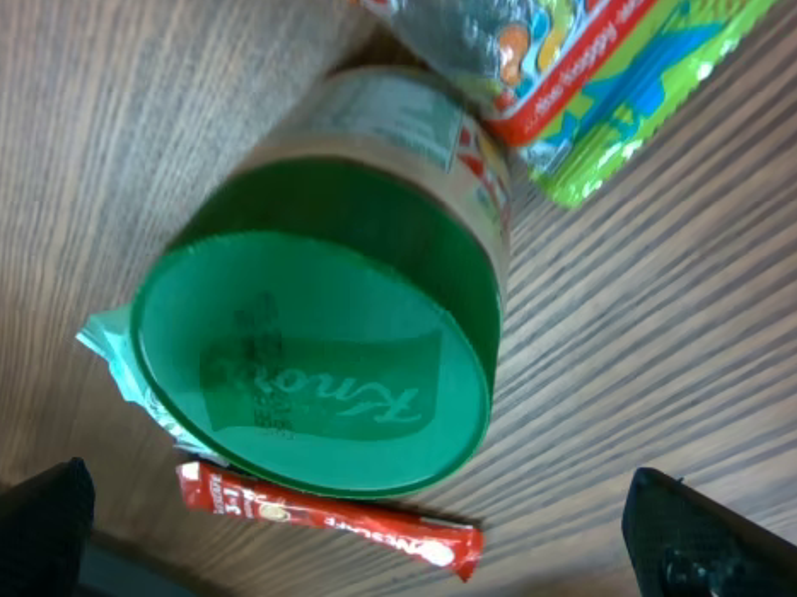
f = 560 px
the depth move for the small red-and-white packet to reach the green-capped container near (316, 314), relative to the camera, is closer
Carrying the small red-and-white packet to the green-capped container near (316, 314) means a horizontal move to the left in the frame.
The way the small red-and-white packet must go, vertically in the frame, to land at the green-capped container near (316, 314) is up.
